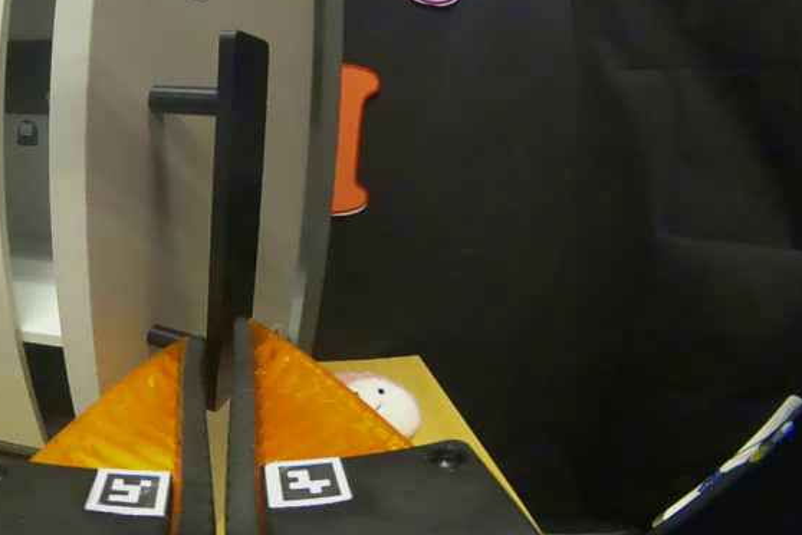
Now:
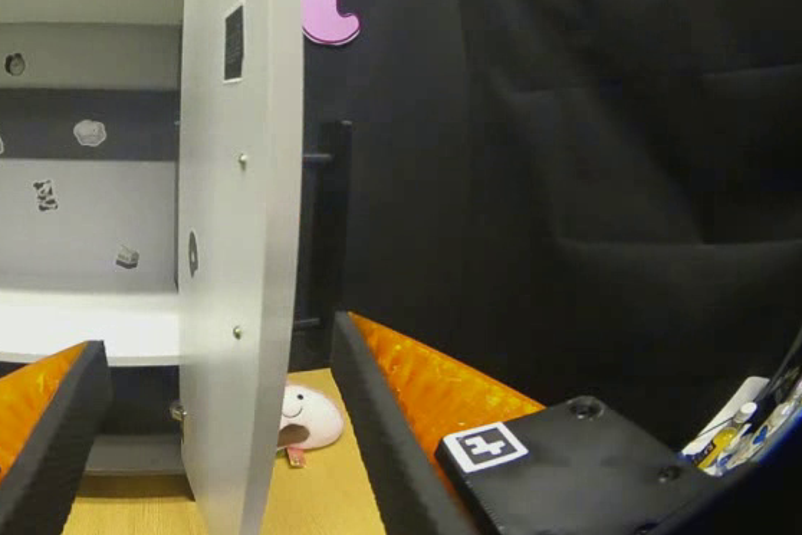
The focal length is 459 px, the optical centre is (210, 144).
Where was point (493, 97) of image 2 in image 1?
[600, 73]
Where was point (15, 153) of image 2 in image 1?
hidden
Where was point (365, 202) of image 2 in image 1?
[465, 180]
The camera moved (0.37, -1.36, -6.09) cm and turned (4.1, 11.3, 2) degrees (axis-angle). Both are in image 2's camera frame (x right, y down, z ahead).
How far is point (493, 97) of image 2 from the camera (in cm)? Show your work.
Match in image 1: (600, 73)
Lens distortion: too large to triangulate
Depth ~ 90.2 cm
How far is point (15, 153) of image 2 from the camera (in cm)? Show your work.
Match in image 1: hidden, so can't triangulate
Depth ~ 66.5 cm
